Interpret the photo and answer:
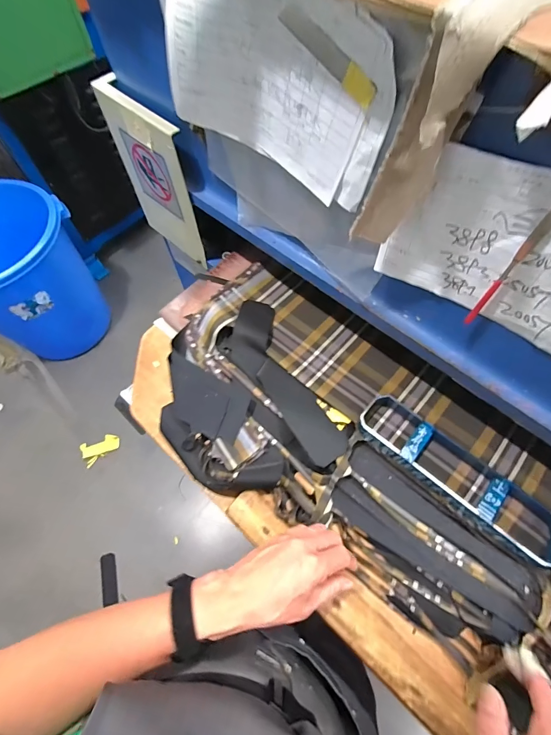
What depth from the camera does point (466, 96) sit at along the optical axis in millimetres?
217

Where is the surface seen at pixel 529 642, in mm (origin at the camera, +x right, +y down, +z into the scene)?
(272, 295, 369)

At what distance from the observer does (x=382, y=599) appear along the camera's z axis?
1.343 ft

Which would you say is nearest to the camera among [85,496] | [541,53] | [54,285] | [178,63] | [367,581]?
[541,53]

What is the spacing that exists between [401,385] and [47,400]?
166.4cm

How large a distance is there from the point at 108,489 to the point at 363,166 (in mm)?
1553

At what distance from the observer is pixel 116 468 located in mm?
1480

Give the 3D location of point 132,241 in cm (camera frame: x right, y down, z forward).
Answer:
(-75.4, -66.5, 181.3)

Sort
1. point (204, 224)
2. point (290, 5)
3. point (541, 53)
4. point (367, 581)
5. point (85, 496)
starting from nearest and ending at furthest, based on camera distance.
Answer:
point (541, 53) → point (290, 5) → point (367, 581) → point (204, 224) → point (85, 496)

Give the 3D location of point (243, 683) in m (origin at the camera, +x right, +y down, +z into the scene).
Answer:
(-0.031, 0.302, 0.329)

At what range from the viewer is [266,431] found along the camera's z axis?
486 millimetres

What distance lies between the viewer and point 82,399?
65.56 inches

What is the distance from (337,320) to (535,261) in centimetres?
28.8

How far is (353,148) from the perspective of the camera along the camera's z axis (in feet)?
1.064

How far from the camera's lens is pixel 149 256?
180.9 centimetres

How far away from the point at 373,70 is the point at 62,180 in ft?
5.403

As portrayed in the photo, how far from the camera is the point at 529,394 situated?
37.7 cm

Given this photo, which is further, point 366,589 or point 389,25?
point 366,589

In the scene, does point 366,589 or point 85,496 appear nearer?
point 366,589

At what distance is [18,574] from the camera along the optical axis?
129.9 centimetres

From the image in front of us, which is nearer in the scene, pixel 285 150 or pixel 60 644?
pixel 60 644

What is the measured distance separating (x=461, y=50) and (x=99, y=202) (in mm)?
1813

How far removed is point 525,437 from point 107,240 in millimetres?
1932
